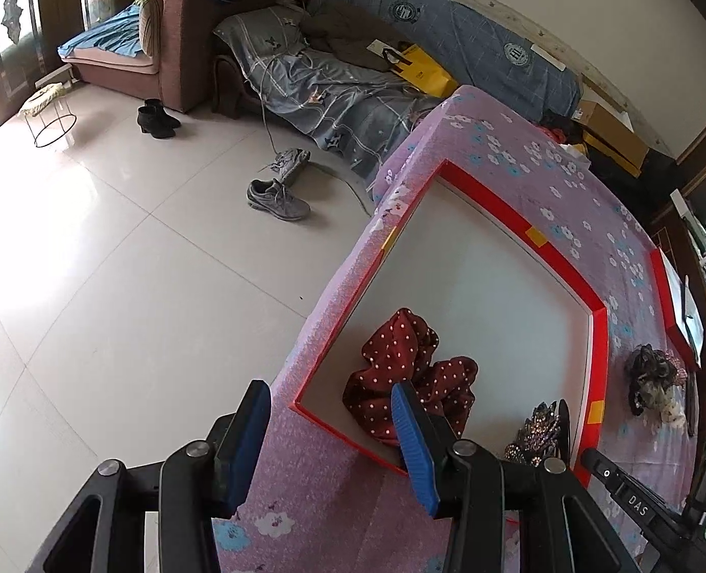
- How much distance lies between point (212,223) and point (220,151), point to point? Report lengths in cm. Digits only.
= 42.9
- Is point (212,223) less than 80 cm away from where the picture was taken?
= No.
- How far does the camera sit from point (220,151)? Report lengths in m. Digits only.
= 1.264
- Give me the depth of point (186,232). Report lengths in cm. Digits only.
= 104.4
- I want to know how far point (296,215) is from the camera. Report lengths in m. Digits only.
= 1.162
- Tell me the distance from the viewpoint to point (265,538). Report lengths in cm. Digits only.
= 13.3
